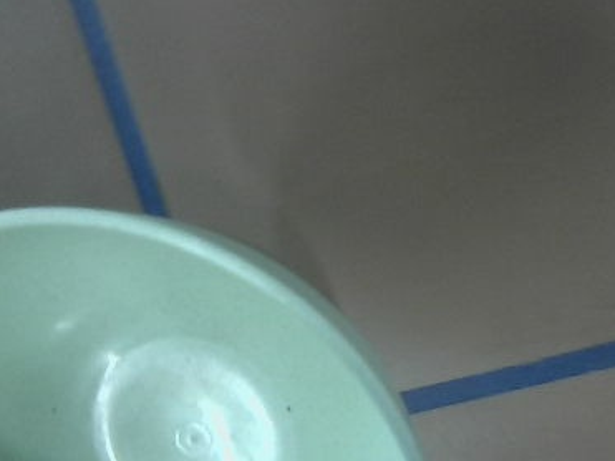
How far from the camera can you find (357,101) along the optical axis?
28.6 cm

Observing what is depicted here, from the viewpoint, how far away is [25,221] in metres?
0.17

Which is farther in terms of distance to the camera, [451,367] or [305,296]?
[451,367]

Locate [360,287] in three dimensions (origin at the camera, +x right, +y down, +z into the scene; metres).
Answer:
(0.021, 0.022, 0.296)

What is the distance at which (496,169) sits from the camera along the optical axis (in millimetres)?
278

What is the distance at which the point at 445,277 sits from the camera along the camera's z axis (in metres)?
0.29

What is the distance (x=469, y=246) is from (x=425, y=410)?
0.07 m

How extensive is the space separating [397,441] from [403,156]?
0.15m

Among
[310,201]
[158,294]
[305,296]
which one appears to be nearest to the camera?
[305,296]

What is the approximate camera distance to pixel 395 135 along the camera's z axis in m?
0.28

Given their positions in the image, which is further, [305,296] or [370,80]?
[370,80]

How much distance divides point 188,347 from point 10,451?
0.05 meters

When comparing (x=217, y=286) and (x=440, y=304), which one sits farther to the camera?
(x=440, y=304)

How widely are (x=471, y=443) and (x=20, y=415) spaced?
0.555 ft

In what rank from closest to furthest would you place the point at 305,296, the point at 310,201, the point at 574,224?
1. the point at 305,296
2. the point at 574,224
3. the point at 310,201

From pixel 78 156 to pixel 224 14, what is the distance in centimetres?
8.2

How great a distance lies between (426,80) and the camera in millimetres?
279

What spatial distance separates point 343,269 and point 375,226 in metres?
0.02

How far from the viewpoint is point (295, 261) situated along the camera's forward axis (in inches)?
11.84

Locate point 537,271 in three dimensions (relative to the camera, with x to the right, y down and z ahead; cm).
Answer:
(8.6, 1.5, 27.9)

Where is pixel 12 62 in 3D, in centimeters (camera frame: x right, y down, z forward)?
(-11.5, -6.6, 31.5)

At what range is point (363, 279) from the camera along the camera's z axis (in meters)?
0.29

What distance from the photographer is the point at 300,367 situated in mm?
196
